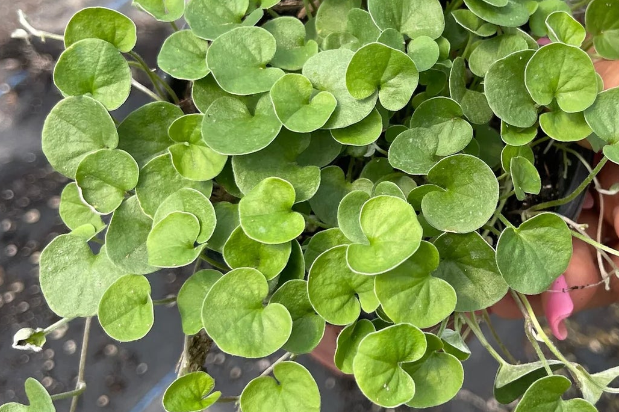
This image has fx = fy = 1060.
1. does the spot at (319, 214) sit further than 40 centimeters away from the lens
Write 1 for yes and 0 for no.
0
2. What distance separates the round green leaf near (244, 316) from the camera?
26.0 centimeters
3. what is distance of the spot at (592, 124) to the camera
26.9 centimeters
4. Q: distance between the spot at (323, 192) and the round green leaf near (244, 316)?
4.1 centimeters
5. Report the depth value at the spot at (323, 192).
28.3 centimeters
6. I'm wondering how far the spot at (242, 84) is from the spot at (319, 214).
4.1 centimeters
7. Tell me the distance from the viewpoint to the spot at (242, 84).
27.0 centimeters
